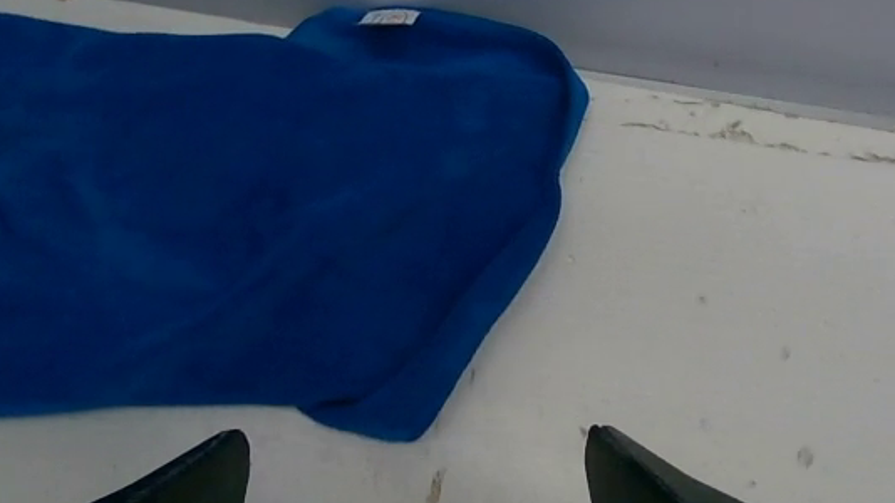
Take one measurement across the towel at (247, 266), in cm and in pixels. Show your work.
Real span ≈ 15.9 cm
Edge pixels: (247, 34), (247, 403)
Span in pixels = 403 − 34 = 369 px
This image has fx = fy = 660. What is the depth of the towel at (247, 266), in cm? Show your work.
Distance = focal length × real span ÷ span in pixels = 660 × 15.9 ÷ 369 = 28.4 cm
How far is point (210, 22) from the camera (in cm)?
31.2
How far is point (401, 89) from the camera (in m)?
0.280
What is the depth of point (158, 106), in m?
0.278
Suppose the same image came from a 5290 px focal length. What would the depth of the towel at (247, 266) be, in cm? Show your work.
Distance = focal length × real span ÷ span in pixels = 5290 × 15.9 ÷ 369 = 227.9 cm
